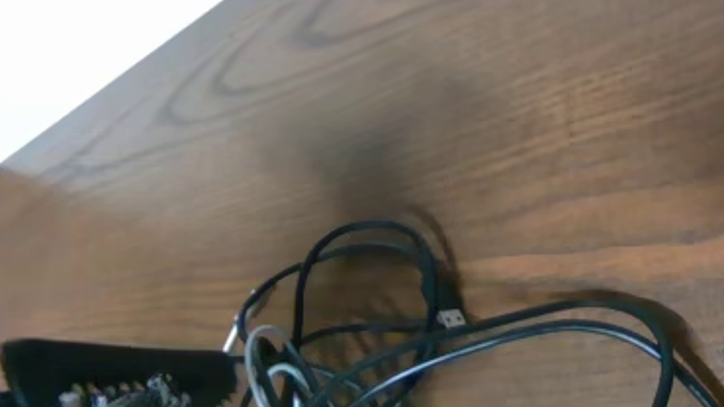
Compare the point at column 323, row 304 with the point at column 589, row 382: which one is closer to the camera?
Depth-wise, of the point at column 323, row 304 and the point at column 589, row 382, the nearer is the point at column 589, row 382.
Out of the point at column 648, row 386 and the point at column 331, row 51, which is closer in?
Of the point at column 648, row 386 and the point at column 331, row 51, the camera is closer to the point at column 648, row 386.
what is distance of the point at column 38, row 368 to the camera
The camera depth at the point at column 38, row 368 is 207 mm.
